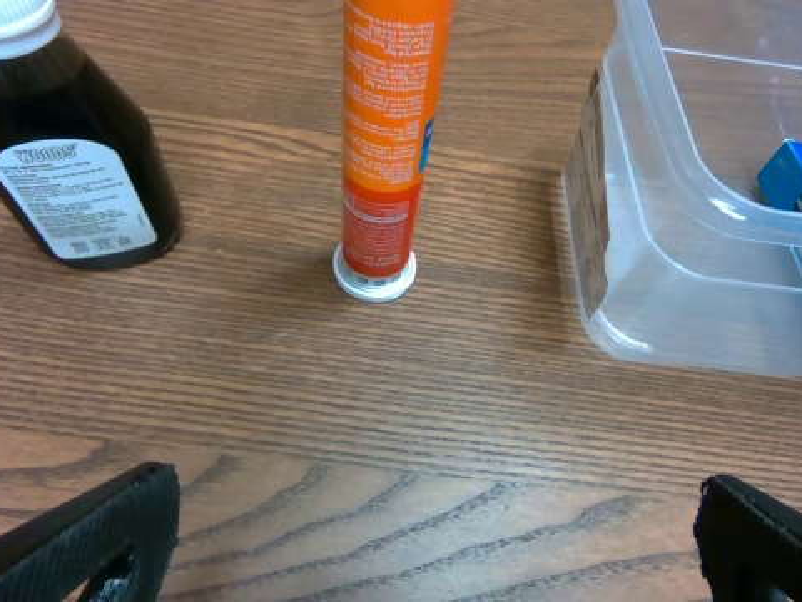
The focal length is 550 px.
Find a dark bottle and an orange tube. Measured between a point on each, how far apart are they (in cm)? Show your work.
Dark bottle: pixel (57, 132), depth ≈ 15.6 cm
Orange tube: pixel (395, 44), depth ≈ 12.6 cm
Offset in the image plane ≈ 10.1 cm
Depth offset = 15.6 − 12.6 = 3.0 cm
Straight-line distance = √(offset in the image plane² + depth offset²) = √(10.1² + 3.0²) = 10.5 cm
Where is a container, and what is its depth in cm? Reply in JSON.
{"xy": [732, 76], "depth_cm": 28.9}
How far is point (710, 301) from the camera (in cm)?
18.4
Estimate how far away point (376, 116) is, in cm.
14.5
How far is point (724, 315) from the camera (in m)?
0.192
